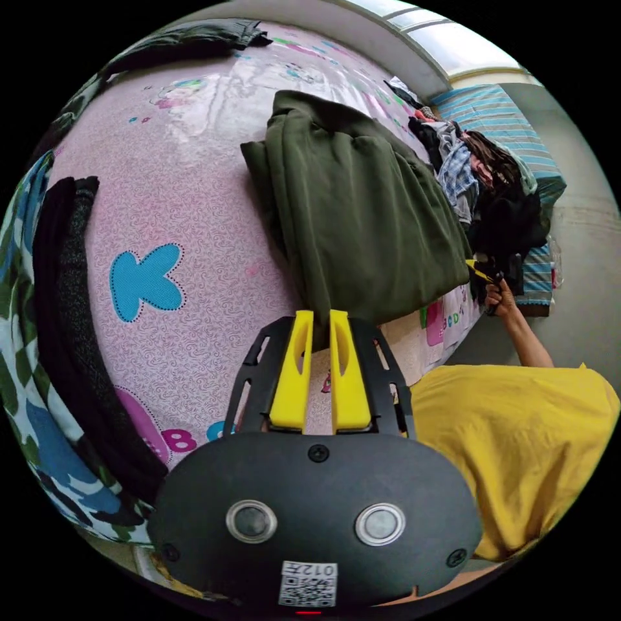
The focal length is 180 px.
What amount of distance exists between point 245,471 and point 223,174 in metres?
0.268

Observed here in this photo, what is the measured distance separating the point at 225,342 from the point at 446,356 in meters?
0.656

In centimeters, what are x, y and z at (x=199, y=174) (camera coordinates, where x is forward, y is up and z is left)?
(15.1, 16.7, 13.4)

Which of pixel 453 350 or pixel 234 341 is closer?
pixel 234 341

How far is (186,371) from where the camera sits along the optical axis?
0.527 feet

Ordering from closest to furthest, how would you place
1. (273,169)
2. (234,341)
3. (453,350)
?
(273,169) → (234,341) → (453,350)

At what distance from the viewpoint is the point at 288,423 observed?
6.1cm

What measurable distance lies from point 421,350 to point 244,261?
425mm

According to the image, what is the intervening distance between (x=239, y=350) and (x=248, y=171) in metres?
0.226

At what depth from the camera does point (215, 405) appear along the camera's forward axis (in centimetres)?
17.5

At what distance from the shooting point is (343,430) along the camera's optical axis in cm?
6.1

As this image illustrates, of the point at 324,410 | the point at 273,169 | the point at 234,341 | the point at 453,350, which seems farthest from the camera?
the point at 453,350

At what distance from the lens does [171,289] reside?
0.499ft

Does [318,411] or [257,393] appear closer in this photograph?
[257,393]

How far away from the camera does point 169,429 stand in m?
0.144

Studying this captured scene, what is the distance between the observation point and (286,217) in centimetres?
15.8

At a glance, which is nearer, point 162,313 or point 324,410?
point 162,313

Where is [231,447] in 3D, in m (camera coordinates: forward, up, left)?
(0.046, -0.043, 0.026)

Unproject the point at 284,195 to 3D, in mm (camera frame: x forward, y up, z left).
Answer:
(153, 117, 27)

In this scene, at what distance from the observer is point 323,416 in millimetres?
246

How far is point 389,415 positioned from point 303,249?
143 millimetres

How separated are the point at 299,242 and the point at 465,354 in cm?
76.3

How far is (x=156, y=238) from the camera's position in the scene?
138mm
